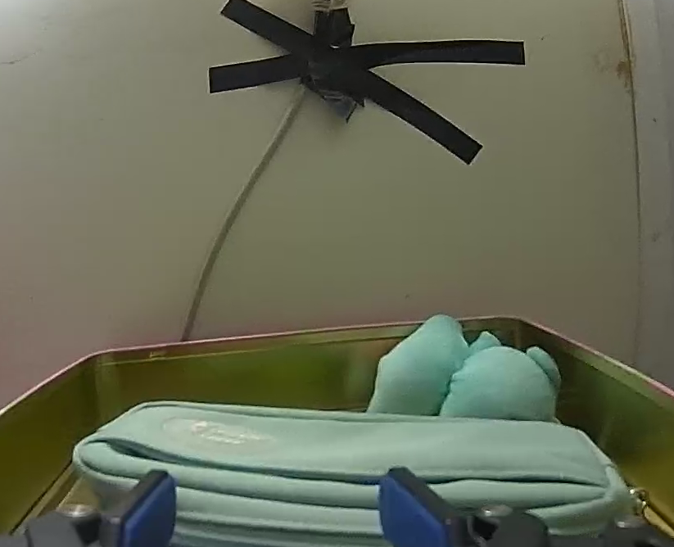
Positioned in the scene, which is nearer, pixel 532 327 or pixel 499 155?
pixel 532 327

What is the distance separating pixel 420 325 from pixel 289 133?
0.159m

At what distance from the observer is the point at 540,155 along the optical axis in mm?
452

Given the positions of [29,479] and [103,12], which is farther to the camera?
[103,12]

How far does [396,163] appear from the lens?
0.435 meters

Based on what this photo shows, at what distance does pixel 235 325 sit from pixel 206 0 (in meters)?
0.236

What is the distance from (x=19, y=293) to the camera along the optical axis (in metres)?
0.400

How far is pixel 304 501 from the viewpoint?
8.09 inches

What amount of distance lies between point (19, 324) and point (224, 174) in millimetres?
184

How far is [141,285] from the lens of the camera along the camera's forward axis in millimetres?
414

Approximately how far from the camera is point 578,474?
0.658 feet

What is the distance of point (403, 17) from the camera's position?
425 mm

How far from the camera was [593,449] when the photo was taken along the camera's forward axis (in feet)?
0.733

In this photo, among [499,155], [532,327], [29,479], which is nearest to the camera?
[29,479]

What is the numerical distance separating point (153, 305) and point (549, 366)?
10.43 inches

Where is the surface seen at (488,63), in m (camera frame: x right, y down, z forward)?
(0.116, -0.160, 0.438)

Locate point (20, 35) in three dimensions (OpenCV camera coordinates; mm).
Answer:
(-224, -182, 384)

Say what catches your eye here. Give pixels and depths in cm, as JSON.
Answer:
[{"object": "teal pouch", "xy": [335, 457], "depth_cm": 22.9}, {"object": "teal soft toy", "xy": [467, 377], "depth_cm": 33.4}]
